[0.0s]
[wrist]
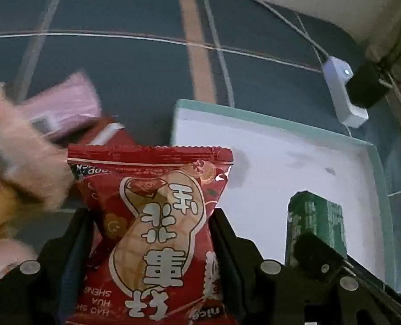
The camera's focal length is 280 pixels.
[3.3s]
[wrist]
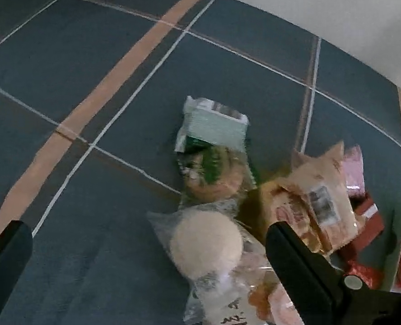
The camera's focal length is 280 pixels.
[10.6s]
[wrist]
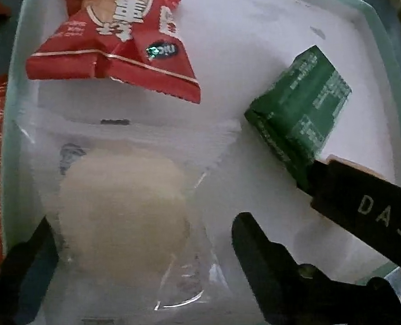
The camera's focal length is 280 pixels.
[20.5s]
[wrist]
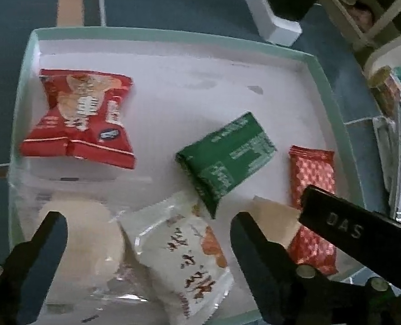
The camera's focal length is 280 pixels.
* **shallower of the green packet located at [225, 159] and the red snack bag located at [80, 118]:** red snack bag
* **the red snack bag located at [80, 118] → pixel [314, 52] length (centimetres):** 32.4
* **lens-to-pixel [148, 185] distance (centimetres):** 20.0
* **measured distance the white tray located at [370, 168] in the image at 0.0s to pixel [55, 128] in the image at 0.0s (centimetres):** 41.8
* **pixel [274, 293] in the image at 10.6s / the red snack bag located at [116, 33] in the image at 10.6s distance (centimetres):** 10.9
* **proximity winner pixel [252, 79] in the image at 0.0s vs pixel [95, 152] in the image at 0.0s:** pixel [95, 152] in the image at 0.0s
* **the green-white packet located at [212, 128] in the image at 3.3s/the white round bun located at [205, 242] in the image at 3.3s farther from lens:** green-white packet
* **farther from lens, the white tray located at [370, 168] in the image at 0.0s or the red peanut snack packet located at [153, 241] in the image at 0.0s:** white tray
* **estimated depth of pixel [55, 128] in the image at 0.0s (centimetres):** 22.3
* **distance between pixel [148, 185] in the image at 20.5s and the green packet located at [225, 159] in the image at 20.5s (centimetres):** 5.9
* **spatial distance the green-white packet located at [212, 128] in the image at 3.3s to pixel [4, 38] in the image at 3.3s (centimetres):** 32.9
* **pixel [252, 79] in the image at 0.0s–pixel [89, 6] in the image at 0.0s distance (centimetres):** 25.7
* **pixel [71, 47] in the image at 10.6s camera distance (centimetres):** 9.3
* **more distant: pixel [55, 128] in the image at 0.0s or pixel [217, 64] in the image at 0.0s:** pixel [217, 64] in the image at 0.0s
